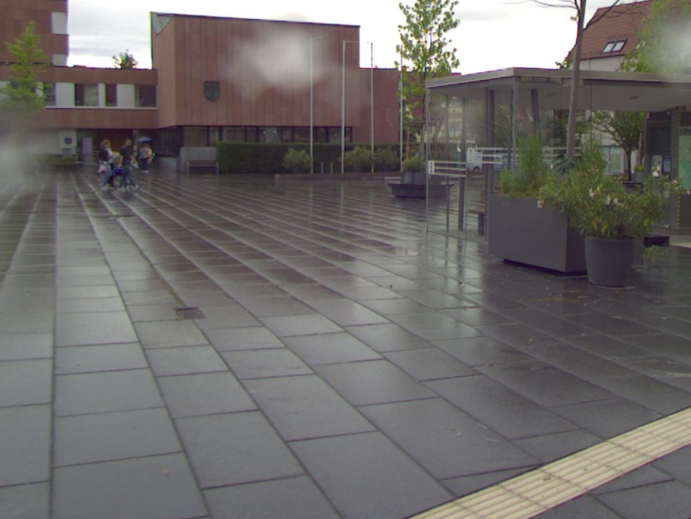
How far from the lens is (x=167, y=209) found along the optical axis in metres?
17.6

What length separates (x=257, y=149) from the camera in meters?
46.8

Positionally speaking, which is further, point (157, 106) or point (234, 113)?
point (157, 106)

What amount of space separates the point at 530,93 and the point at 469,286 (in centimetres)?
552

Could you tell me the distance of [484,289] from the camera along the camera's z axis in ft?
26.8

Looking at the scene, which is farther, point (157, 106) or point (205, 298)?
point (157, 106)

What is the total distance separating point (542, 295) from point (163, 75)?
47238mm

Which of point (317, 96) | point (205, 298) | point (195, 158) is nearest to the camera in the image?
point (205, 298)

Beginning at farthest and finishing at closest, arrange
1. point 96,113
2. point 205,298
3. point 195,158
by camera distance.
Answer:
point 96,113
point 195,158
point 205,298

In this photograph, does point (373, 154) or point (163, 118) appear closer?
point (373, 154)

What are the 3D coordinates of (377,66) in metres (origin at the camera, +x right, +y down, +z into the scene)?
(2.29, -13.36, 53.52)

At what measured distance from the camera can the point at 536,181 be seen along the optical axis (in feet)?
33.2

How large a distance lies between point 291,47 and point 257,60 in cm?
240

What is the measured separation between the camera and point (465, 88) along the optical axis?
13.5m

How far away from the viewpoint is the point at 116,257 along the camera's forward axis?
10005 millimetres

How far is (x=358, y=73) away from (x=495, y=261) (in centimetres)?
4227

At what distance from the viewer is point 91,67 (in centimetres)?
5326

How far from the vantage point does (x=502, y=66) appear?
1168 cm

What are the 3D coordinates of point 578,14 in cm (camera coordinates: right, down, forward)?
(319, -319, 990)

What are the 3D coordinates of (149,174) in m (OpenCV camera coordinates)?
(-11.91, -4.99, 46.52)

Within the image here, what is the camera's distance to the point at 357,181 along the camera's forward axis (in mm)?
39628

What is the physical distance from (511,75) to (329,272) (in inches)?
192

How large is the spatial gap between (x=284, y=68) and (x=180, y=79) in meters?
6.78
